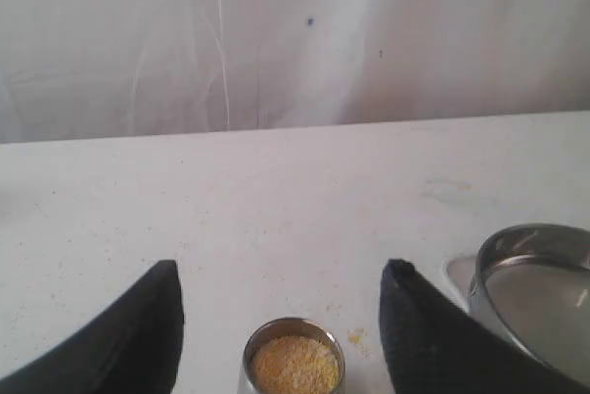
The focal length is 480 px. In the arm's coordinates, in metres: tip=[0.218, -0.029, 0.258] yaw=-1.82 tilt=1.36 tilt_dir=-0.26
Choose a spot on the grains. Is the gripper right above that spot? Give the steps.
Grains: pixel (294, 368)
Where the gripper would land: below the picture
Gap right in the picture: about 0.026 m
Gap up in the picture: about 0.114 m
Picture right, in the arm's axes = (cos(yaw), sin(yaw)) = (cos(-1.82), sin(-1.82)) = (-0.247, -0.969)
Picture up, in the arm's axes = (-sin(yaw), cos(yaw)) = (0.969, -0.247)
Move = gap right * picture right + gap up * picture up = 0.026 * (-0.247, -0.969) + 0.114 * (0.969, -0.247) = (0.104, -0.053) m
Target = tip + move = (0.218, -0.029) + (0.104, -0.053) = (0.322, -0.082) m
Length of the move = sqrt(0.104^2 + (-0.053)^2) = 0.117 m
Lined up (within 0.02 m)? 0.117 >= 0.02, so no
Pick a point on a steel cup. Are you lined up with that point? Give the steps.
Steel cup: pixel (292, 392)
Where the gripper would land: below the picture
Gap right in the picture: about 0.023 m
Gap up in the picture: about 0.097 m
Picture right, in the arm's axes = (cos(yaw), sin(yaw)) = (cos(-1.82), sin(-1.82)) = (-0.247, -0.969)
Picture up, in the arm's axes = (-sin(yaw), cos(yaw)) = (0.969, -0.247)
Move = gap right * picture right + gap up * picture up = 0.023 * (-0.247, -0.969) + 0.097 * (0.969, -0.247) = (0.088, -0.046) m
Target = tip + move = (0.218, -0.029) + (0.088, -0.046) = (0.306, -0.075) m
Length of the move = sqrt(0.088^2 + (-0.046)^2) = 0.099 m
Lined up (within 0.02 m)? 0.099 >= 0.02, so no
